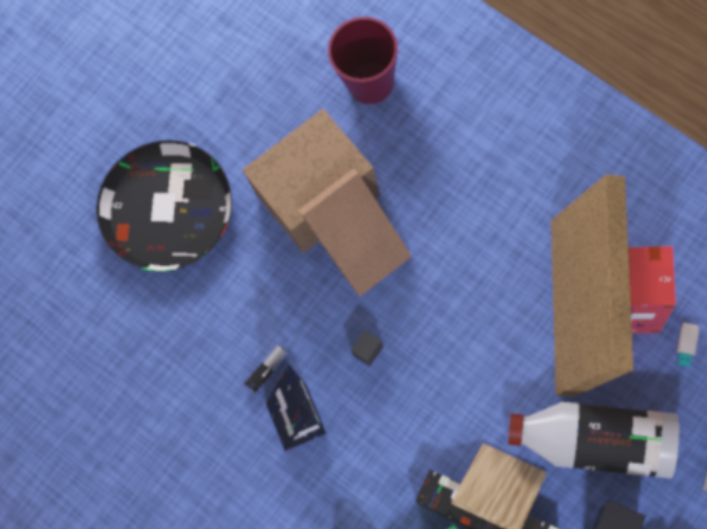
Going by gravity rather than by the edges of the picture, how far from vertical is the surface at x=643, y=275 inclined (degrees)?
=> 90
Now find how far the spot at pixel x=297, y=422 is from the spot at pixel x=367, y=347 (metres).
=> 0.106
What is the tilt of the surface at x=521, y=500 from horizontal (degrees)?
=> 41
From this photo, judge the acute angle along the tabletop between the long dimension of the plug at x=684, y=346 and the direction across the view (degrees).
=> 77
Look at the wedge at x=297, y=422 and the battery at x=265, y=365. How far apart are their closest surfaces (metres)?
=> 0.014
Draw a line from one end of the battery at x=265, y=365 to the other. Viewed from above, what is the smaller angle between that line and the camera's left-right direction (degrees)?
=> 50
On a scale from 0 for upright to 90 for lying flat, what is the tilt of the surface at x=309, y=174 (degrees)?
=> 90
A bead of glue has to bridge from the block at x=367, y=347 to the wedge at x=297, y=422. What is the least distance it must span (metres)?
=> 0.054
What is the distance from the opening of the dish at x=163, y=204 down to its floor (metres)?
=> 0.017
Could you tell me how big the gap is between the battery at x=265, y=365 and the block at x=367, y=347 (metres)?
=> 0.064
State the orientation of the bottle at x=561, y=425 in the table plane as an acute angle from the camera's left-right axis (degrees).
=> 7
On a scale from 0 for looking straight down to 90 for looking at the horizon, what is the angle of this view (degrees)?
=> 17
